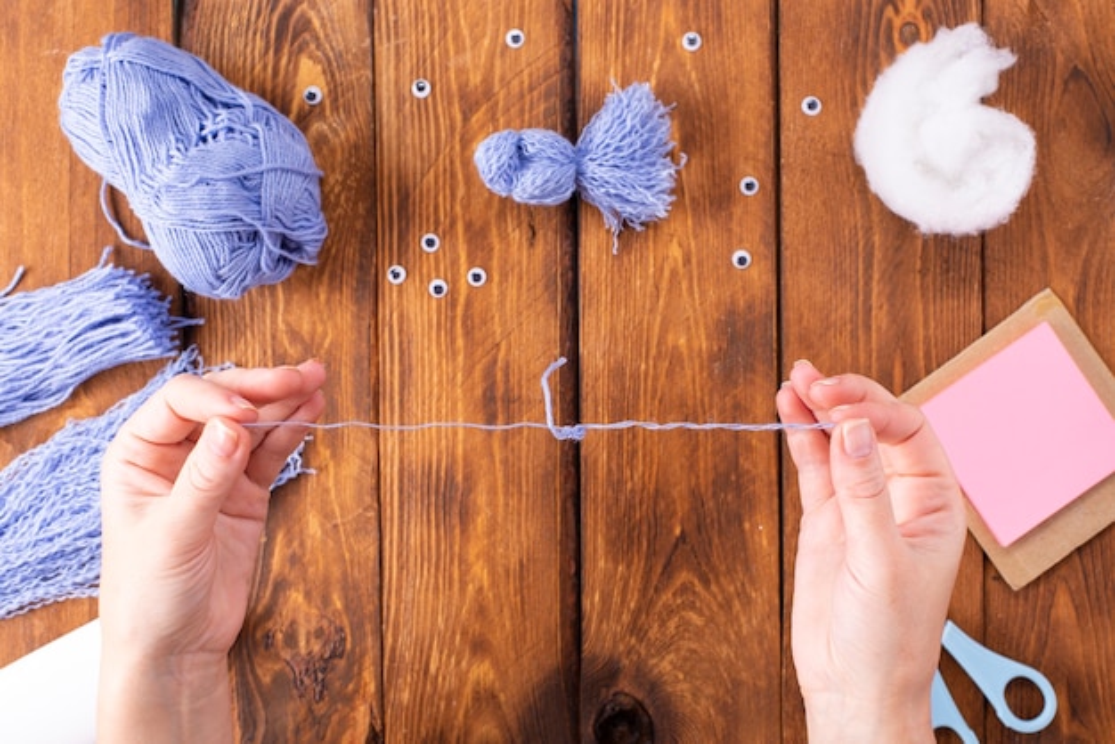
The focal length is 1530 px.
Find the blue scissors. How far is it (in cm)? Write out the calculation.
Location: (989, 684)
Edge pixels: (937, 671), (1053, 716)
Apparent size = sqrt((1053 - 937)^2 + (716 - 671)^2) = 124 px
Actual size: about 6.1 cm
Depth = focal length * actual size / apparent size = 1530 * 6.1 / 124 = 75.3 cm
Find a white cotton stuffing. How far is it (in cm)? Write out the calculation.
Location: (944, 136)
Edge pixels: (937, 32), (957, 234)
Apparent size = sqrt((957 - 937)^2 + (234 - 32)^2) = 203 px
Actual size: about 9.9 cm
Depth = focal length * actual size / apparent size = 1530 * 9.9 / 203 = 74.6 cm
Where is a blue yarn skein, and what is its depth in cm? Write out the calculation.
Location: (195, 162)
Edge pixels: (77, 52), (312, 262)
Apparent size = sqrt((312 - 77)^2 + (262 - 52)^2) = 315 px
Actual size: about 14.5 cm
Depth = focal length * actual size / apparent size = 1530 * 14.5 / 315 = 70.4 cm
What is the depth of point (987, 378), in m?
0.76
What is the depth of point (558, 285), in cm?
76.0
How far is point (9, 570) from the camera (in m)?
0.75
